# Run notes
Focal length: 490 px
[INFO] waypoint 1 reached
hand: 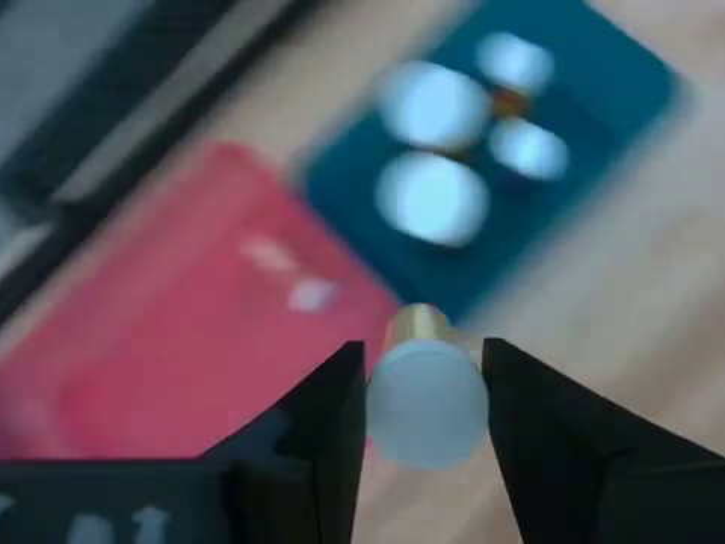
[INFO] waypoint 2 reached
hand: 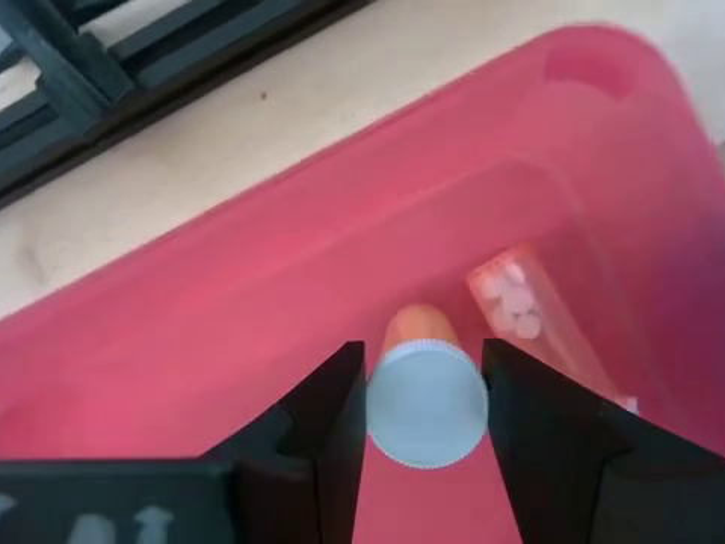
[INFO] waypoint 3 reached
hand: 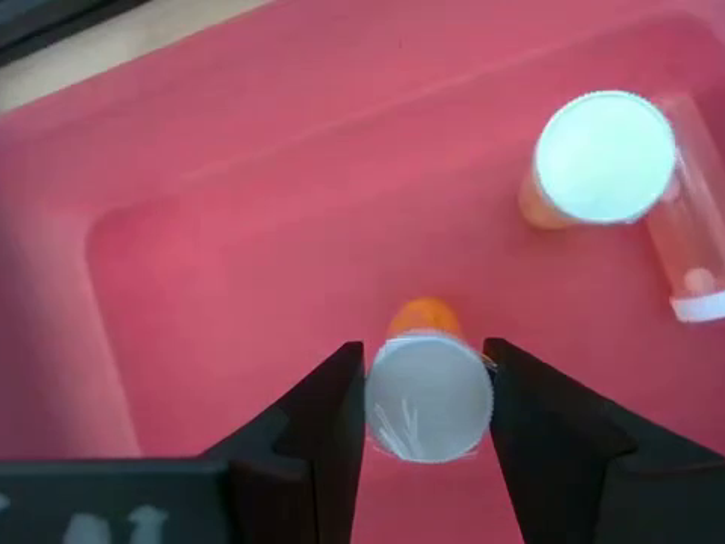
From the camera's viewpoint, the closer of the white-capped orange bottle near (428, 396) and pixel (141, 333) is the white-capped orange bottle near (428, 396).
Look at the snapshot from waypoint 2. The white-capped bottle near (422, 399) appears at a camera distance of 9.8 centimetres.
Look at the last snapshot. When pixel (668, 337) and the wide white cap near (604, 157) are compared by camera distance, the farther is pixel (668, 337).
